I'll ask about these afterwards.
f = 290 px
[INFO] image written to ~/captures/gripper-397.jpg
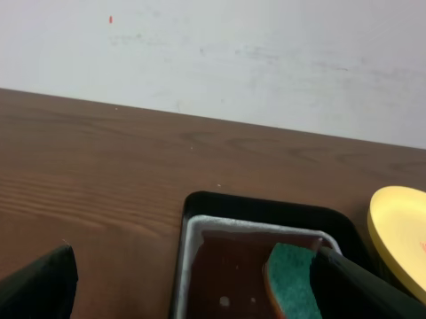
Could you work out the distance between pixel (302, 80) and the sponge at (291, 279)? 418 millimeters
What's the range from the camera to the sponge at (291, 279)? 272 millimeters
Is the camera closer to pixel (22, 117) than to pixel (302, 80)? Yep
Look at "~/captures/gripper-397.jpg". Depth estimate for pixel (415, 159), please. 606 millimeters
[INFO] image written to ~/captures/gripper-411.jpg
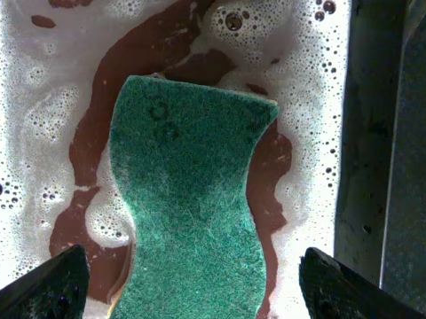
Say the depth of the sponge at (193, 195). 123 millimeters
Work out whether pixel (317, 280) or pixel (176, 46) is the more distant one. Pixel (176, 46)
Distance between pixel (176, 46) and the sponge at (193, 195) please 71 millimeters
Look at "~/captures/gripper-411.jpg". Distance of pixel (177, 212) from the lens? 124 millimeters
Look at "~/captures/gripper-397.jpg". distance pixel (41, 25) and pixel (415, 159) 785 millimeters
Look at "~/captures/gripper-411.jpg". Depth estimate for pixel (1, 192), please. 132 millimeters
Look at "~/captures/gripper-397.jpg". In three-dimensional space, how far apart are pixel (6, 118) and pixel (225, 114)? 412 millimeters
